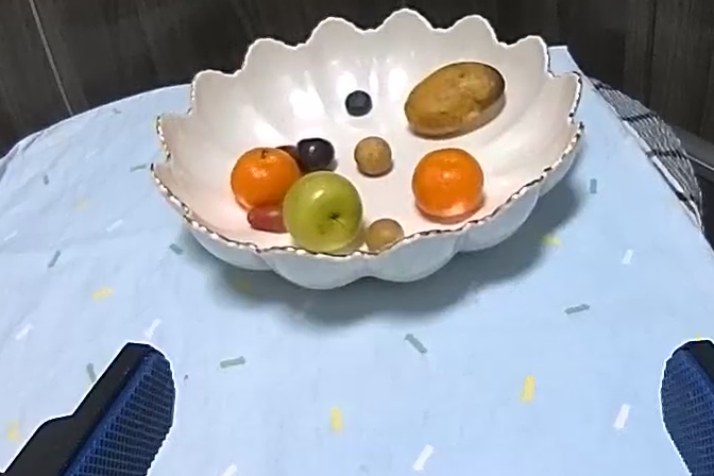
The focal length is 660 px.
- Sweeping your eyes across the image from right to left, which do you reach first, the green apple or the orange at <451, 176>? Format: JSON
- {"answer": "the orange"}
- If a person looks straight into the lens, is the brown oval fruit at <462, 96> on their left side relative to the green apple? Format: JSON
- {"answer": "yes"}
